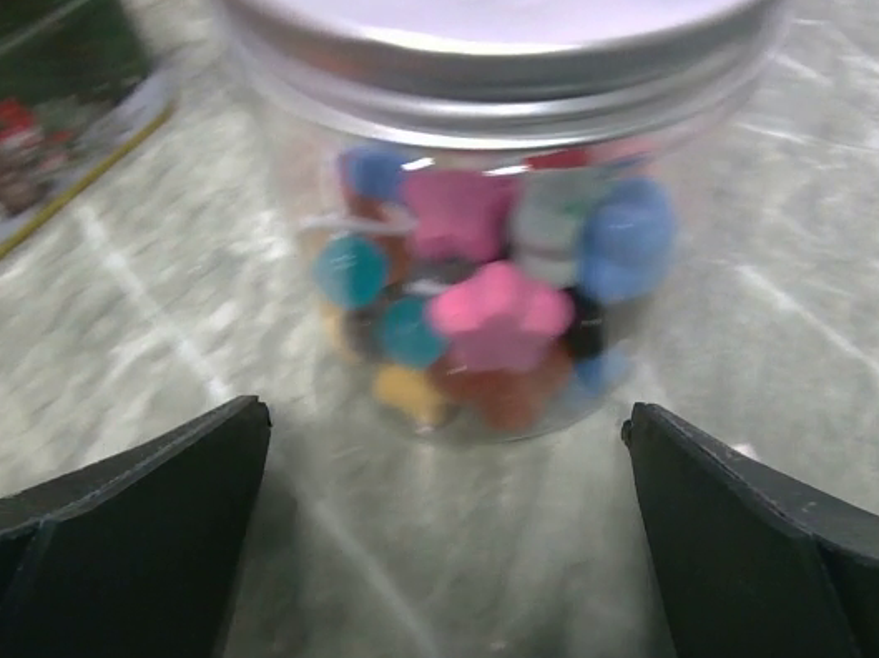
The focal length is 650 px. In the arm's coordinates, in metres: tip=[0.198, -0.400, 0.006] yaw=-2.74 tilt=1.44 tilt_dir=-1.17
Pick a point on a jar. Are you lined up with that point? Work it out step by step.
Jar: at (484, 112)
Spot straight below the gripper: (446, 418)
Offset right in the picture: about 0.006 m
Offset up in the picture: about 0.004 m
Picture right, in the arm's axes = (cos(yaw), sin(yaw)) = (cos(-2.74), sin(-2.74)) = (-0.920, -0.391)
Picture up, in the arm's axes = (-sin(yaw), cos(yaw)) = (0.391, -0.920)
Move = offset right * picture right + offset up * picture up = 0.006 * (-0.920, -0.391) + 0.004 * (0.391, -0.920) = (-0.004, -0.006) m
Goal = tip + move = (0.198, -0.400) + (-0.004, -0.006) = (0.194, -0.406) m
Distance to move = sqrt((-0.004)^2 + (-0.006)^2) = 0.007 m
Lined up (within 0.02 m)? 0.007 < 0.02, so yes
